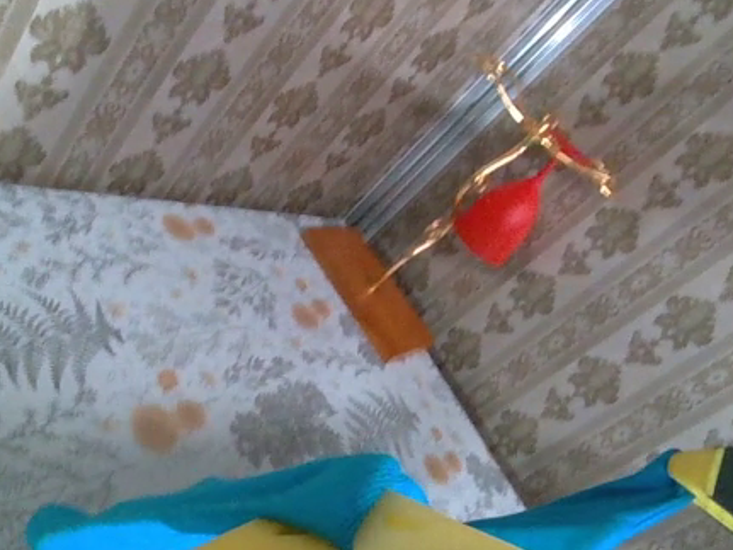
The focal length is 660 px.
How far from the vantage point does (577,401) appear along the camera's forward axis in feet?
2.89

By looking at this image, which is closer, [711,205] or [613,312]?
[711,205]

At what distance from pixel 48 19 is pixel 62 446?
13.13 inches

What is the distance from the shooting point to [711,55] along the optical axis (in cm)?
79.5

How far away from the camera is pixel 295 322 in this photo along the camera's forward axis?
777mm

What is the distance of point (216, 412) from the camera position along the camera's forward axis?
1.994 feet

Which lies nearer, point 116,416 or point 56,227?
point 116,416

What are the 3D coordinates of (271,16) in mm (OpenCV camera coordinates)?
(-92, -249, 637)

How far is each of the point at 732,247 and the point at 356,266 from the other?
0.47m

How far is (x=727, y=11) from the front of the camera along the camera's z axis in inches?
30.95

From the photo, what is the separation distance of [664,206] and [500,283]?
0.23 metres

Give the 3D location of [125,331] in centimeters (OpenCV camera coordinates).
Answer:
(-22.0, 5.1, 59.3)

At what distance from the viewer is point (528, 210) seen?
0.83 m

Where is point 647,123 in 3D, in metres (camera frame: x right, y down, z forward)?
(0.348, -0.188, 0.835)

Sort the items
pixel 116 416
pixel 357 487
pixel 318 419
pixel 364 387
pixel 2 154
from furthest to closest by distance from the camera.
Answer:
pixel 364 387
pixel 318 419
pixel 2 154
pixel 116 416
pixel 357 487

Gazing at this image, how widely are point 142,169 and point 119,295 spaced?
16.7 centimetres

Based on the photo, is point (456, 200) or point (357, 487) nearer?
point (357, 487)

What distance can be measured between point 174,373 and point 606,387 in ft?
1.81

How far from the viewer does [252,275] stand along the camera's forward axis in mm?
781

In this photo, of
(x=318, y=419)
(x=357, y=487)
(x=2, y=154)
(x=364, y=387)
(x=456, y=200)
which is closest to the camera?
(x=357, y=487)

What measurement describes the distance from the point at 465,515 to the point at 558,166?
462mm

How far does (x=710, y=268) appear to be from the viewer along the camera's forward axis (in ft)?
2.60

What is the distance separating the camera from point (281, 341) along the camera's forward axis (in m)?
0.74
